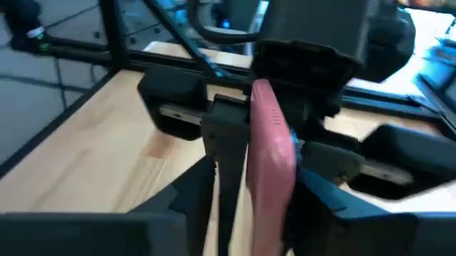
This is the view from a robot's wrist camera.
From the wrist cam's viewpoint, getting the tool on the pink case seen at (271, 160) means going up.
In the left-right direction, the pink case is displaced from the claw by 0.4 cm to the right.
